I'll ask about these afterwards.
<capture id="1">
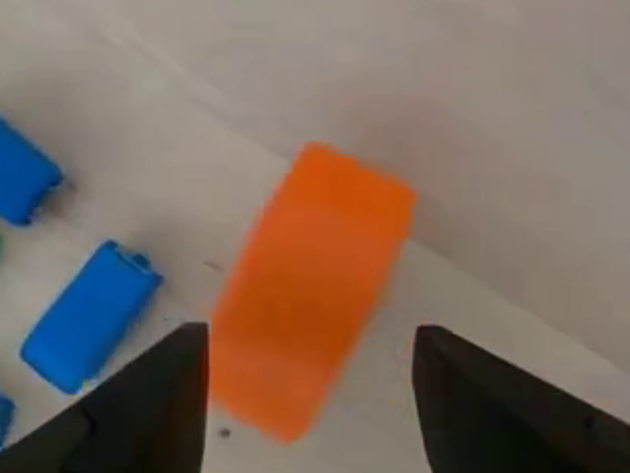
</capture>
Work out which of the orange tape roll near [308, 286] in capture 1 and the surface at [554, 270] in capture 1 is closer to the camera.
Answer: the orange tape roll near [308, 286] in capture 1
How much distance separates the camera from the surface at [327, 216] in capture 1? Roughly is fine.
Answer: 0.11 m
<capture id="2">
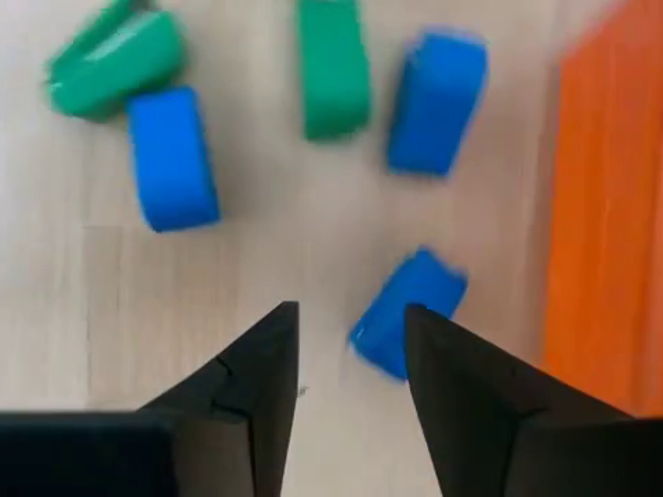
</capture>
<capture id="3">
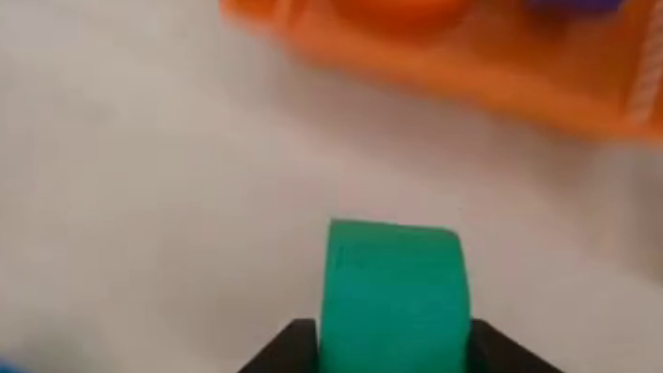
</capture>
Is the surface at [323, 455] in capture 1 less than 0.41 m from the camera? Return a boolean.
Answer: true
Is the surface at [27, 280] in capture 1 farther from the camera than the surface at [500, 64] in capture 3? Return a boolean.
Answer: false
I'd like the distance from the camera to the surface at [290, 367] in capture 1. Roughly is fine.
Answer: 0.11 m
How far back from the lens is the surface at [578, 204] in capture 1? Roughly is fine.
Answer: 0.17 m
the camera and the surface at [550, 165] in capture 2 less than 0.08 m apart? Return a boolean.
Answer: false
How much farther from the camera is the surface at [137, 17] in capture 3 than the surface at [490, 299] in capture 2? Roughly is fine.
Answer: 0.08 m
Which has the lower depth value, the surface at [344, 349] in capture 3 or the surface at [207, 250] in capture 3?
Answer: the surface at [344, 349] in capture 3
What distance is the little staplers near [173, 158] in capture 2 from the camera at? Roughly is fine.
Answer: 0.11 m
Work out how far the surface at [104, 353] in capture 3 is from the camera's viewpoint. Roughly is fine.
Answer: 0.22 m
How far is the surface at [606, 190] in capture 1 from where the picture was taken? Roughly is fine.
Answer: 0.17 m
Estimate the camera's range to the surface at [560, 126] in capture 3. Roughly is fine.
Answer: 0.23 m
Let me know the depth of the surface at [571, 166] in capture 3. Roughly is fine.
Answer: 0.23 m
